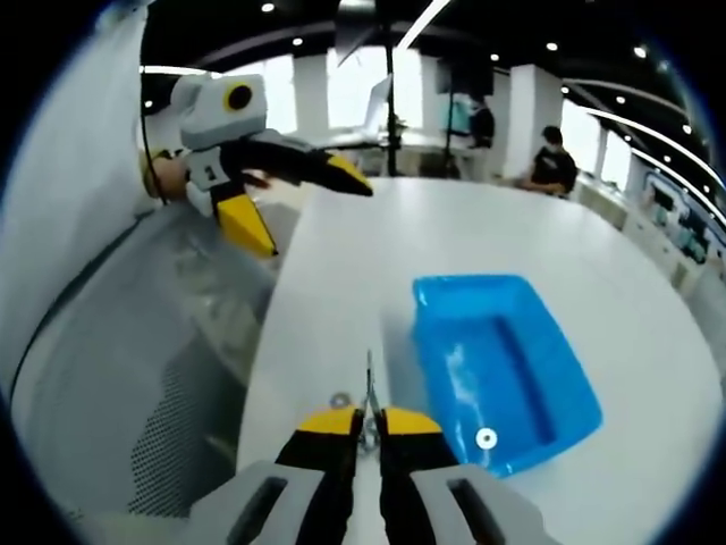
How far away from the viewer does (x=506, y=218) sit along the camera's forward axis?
1.516ft

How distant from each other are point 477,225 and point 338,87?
3972 millimetres

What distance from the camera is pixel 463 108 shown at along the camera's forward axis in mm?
1335

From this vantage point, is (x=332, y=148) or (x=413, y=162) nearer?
(x=332, y=148)

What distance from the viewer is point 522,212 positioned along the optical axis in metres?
0.501

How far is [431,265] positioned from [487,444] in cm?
23.4

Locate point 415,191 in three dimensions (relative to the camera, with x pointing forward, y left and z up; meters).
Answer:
(0.573, -0.128, 0.253)

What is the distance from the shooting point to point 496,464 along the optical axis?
12.3cm

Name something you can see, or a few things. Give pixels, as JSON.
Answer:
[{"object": "tweezers", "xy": [369, 385]}]

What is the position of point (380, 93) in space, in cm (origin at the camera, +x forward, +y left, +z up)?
(64.9, -5.2, 70.3)

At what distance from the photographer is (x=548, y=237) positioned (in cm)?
40.1

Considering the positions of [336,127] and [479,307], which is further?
[336,127]

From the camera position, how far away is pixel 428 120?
3.106 meters

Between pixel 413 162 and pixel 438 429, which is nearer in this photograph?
pixel 438 429

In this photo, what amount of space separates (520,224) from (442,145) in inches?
70.83

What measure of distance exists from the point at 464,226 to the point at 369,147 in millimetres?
492

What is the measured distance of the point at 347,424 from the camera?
83mm

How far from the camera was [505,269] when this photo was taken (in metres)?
0.309
